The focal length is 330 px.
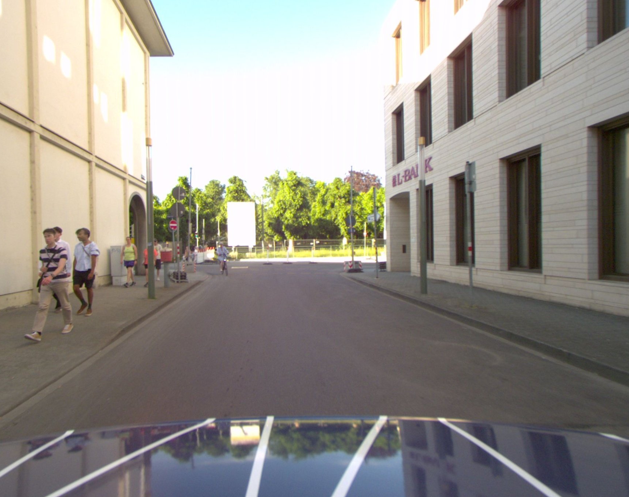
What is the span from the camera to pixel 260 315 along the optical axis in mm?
7873

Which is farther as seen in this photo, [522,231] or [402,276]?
[402,276]

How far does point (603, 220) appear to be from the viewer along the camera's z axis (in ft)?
24.0

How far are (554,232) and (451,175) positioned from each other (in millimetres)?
4367

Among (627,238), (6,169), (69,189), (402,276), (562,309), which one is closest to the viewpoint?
(6,169)

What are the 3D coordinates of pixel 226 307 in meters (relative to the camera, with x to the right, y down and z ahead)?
(-2.43, 1.60, 8.78)

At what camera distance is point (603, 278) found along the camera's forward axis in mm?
7276

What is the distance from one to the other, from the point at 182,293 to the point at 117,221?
4061 millimetres

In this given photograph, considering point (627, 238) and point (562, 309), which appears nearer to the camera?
point (627, 238)

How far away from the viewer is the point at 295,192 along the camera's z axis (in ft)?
137

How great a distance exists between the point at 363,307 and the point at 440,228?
5095mm

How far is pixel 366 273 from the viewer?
19590 mm

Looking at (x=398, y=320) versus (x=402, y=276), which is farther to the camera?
(x=402, y=276)

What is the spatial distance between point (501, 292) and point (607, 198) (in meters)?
3.30

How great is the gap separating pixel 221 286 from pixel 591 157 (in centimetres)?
1136

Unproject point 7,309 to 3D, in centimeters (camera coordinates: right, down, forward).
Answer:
(-656, 131, 629)

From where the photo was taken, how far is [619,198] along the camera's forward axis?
24.2ft

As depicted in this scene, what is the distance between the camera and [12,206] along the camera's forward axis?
6473 mm

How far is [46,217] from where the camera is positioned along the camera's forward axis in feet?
25.0

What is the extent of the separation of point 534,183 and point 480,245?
2.23 metres

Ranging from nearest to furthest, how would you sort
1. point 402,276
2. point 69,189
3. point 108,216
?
point 69,189 < point 108,216 < point 402,276

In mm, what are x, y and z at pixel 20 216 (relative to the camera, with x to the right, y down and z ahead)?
(-6662, -728, 6707)

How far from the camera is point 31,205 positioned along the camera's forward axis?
696cm
